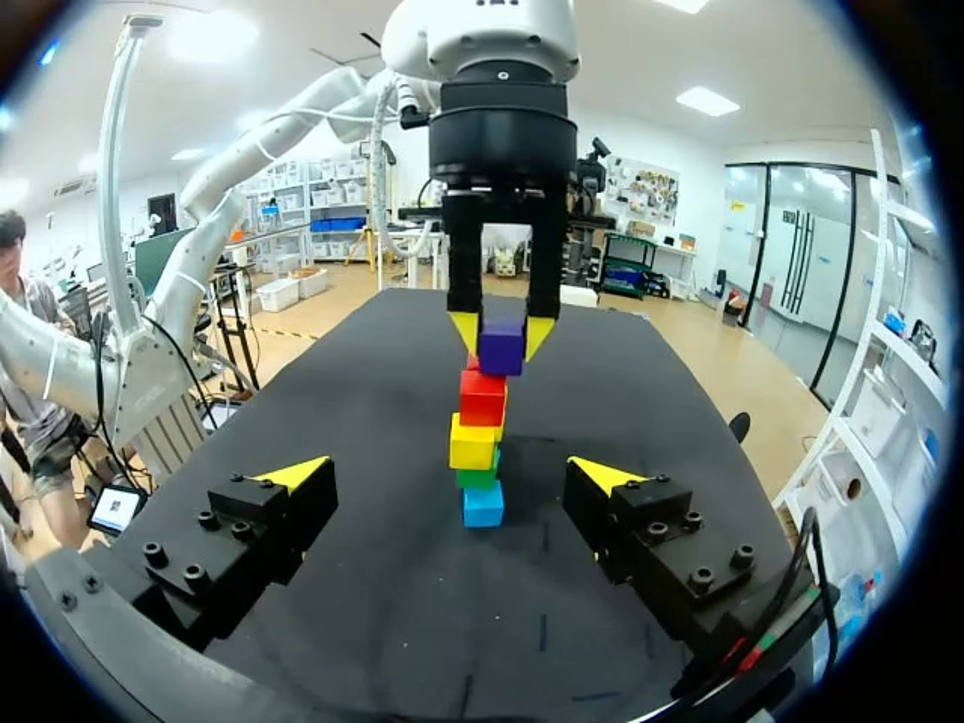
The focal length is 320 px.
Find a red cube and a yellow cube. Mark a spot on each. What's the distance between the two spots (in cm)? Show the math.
Red cube: at (479, 390), depth ≈ 21.3 cm
Yellow cube: at (470, 443), depth ≈ 21.1 cm
Offset in the image plane ≈ 3.7 cm
Depth offset = 21.3 - 21.1 = 0.2 cm
Distance = sqrt(offset in the image plane^2 + depth offset^2) = sqrt(3.7^2 + 0.2^2) = 3.7 cm
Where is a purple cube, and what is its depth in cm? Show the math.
Pixel: (503, 338)
Edge pixels: (478, 347), (524, 347)
Span in the image = 524 - 478 = 46 px
Actual span ≈ 3.1 cm
Depth = focal length * actual span / span in the image = 320 * 3.1 / 46 = 21.6 cm
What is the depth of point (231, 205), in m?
0.553
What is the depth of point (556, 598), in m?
0.173
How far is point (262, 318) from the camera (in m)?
2.665
